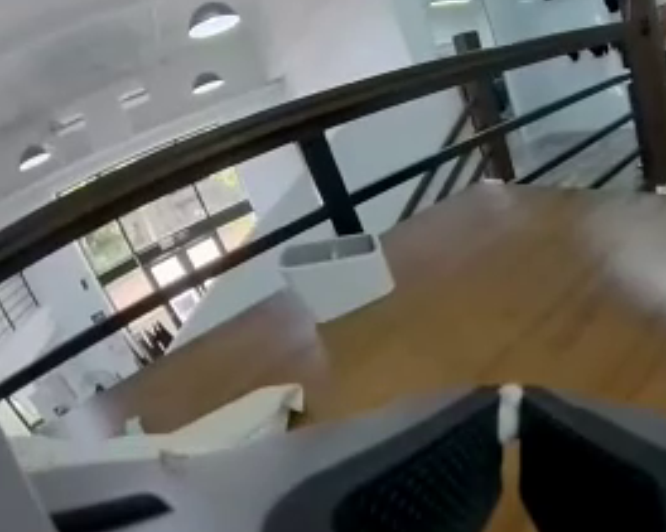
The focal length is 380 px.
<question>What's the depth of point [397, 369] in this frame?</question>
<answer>0.36 m.</answer>
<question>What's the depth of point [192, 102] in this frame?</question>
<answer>6.55 m.</answer>
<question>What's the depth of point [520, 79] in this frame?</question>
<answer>3.96 m.</answer>
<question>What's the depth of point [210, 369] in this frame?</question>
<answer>0.54 m.</answer>
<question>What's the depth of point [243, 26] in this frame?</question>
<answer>6.22 m.</answer>
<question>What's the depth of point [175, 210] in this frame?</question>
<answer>7.74 m.</answer>
